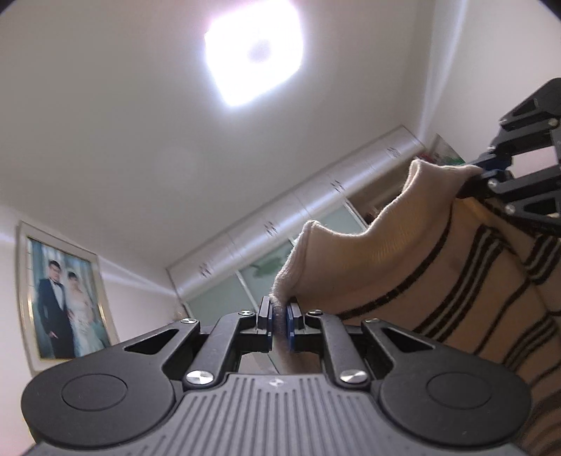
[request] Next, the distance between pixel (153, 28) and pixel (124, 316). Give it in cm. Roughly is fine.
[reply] I'd say 190 centimeters.
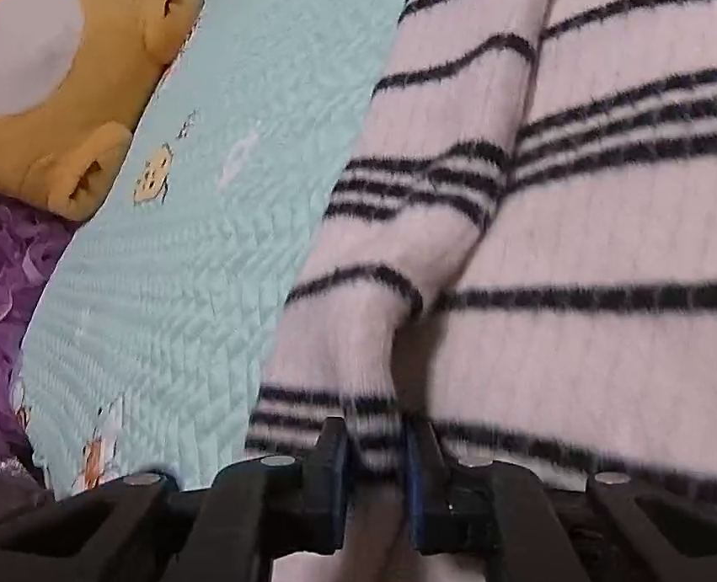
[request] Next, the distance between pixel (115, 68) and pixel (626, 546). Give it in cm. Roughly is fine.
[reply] I'd say 93 centimeters.
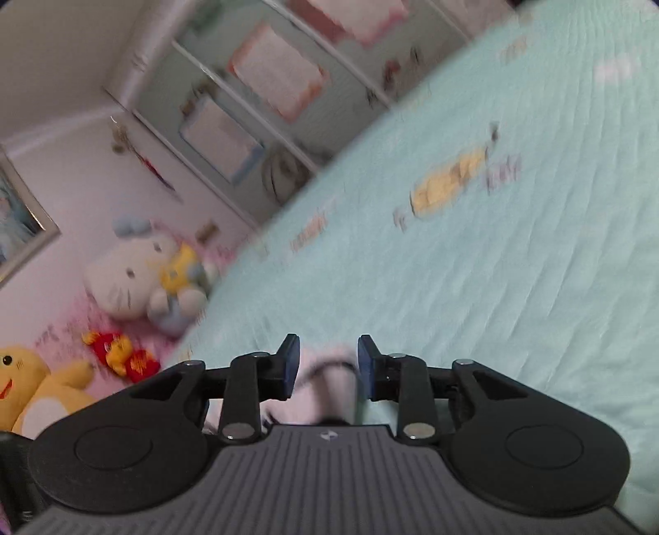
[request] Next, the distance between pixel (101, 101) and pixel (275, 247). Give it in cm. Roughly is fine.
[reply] I'd say 250 centimeters.
